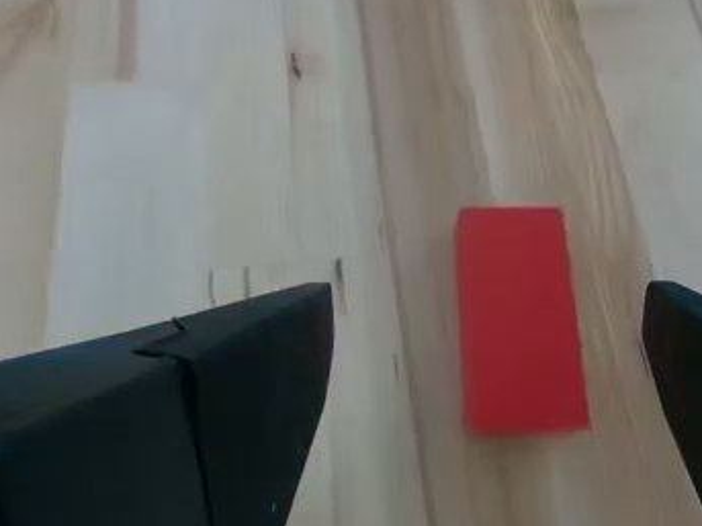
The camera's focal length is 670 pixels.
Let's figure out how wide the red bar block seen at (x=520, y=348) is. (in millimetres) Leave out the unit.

31

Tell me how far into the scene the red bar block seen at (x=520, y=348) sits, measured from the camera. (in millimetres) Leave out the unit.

173

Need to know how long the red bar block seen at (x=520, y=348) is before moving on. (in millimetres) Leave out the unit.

60

